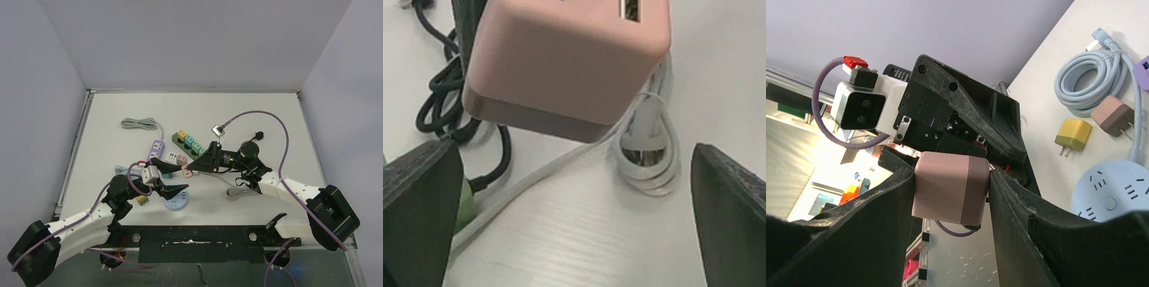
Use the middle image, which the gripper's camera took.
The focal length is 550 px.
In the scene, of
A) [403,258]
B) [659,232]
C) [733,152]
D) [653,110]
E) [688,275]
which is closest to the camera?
[403,258]

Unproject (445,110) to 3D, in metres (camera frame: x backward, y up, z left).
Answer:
(-0.449, 0.027, 0.106)

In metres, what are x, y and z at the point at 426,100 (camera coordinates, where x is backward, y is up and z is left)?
(-0.447, 0.035, 0.120)

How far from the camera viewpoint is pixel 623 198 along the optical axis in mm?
398

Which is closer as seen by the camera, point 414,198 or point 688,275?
point 414,198

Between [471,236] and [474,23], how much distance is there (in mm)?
241

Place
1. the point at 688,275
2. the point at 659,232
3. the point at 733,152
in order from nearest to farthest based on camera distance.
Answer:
the point at 688,275 → the point at 659,232 → the point at 733,152

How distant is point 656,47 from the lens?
115 millimetres

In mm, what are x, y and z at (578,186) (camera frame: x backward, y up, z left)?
(-407, -31, -3)

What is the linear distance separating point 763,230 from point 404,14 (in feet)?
1.802

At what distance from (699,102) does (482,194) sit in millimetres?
202

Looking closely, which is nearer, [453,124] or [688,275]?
[688,275]

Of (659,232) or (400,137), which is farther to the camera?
(400,137)

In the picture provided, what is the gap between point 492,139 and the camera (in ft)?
1.443

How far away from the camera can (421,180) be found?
118mm

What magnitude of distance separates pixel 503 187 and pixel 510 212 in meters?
0.023

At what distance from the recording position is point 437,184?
131 mm

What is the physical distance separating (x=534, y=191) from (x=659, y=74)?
0.149 meters

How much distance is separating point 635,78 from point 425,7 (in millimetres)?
507

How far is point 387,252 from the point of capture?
101 millimetres

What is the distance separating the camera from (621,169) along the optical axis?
39.4 cm

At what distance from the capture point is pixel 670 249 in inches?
14.49

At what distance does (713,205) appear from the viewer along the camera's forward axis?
0.392ft
